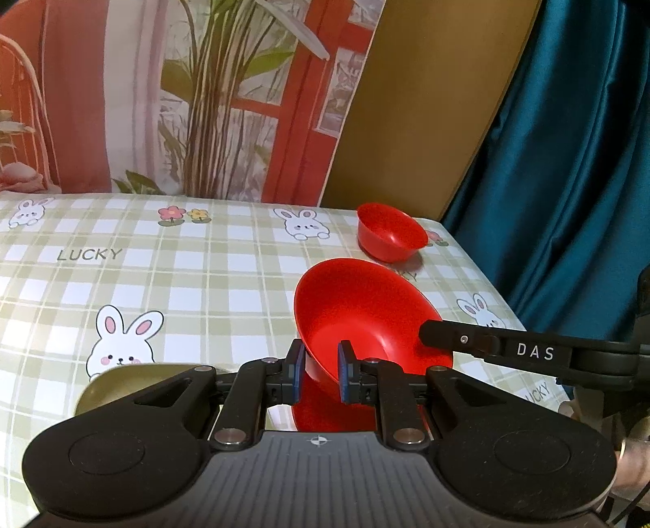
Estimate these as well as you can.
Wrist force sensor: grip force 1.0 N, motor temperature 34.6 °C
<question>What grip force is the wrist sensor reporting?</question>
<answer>1.0 N</answer>
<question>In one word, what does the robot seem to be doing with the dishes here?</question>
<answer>Stacking</answer>
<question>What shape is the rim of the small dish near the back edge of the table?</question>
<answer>Round, like a circle</answer>
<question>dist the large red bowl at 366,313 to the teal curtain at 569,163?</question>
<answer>19.7 inches</answer>
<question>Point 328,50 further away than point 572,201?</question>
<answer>no</answer>
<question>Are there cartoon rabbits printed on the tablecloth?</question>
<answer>Yes, the tablecloth has white cartoon rabbits on it.</answer>
